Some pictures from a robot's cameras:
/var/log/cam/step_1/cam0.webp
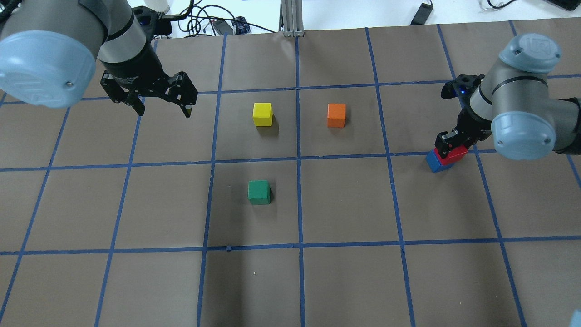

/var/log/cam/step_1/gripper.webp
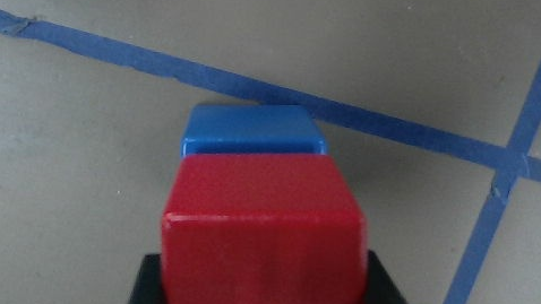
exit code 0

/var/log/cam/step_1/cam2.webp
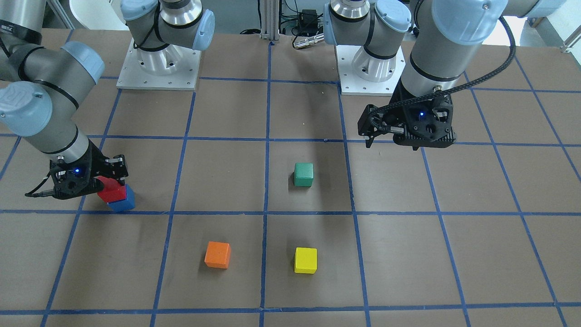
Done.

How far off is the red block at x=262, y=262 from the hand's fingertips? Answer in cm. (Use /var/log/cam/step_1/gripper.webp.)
The fingertips are 3.3 cm from the red block at x=262, y=262.
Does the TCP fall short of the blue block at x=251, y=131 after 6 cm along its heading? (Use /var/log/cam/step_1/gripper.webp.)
no
